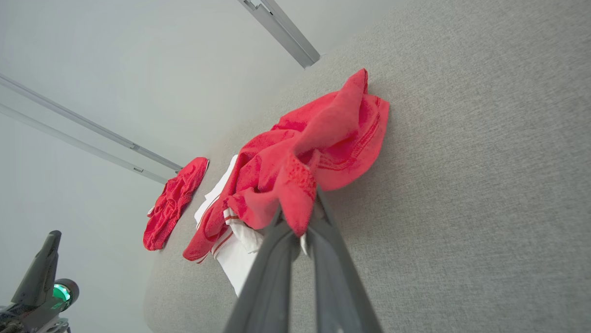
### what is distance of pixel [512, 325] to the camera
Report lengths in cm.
14 cm

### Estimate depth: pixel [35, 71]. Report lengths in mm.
884 mm

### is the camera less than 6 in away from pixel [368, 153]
no

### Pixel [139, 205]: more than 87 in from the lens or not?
no

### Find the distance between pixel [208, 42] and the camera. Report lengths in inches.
30 in

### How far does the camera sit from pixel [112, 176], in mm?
1076 mm

